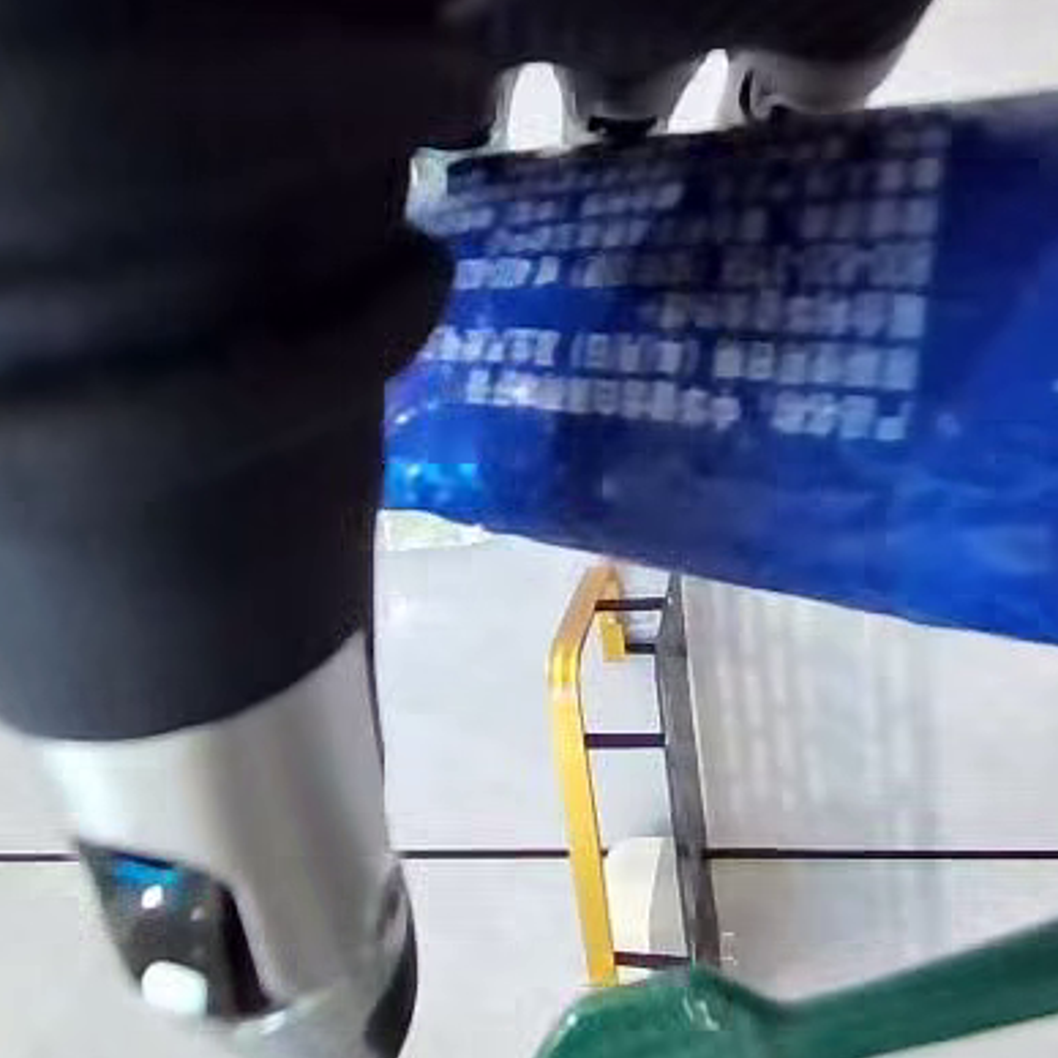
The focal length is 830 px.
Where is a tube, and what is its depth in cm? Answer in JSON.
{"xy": [868, 355], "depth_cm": 8.1}
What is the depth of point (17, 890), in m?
0.54
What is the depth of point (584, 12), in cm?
6.7
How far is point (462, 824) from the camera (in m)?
0.48
